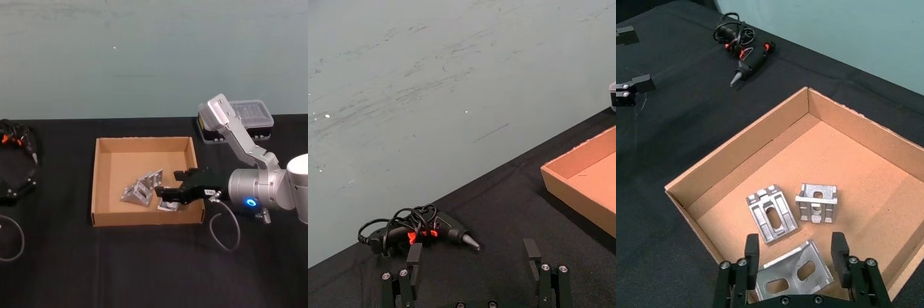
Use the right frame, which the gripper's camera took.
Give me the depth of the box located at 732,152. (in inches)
Approx. 11.1 inches
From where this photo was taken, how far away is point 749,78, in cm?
Approx. 41.0 centimeters
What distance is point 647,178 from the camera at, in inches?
Approx. 12.1 inches
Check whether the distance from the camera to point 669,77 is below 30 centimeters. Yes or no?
No
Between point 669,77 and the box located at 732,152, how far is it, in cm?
Approx. 24.6 centimeters
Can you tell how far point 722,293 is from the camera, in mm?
Approx. 117 millimeters
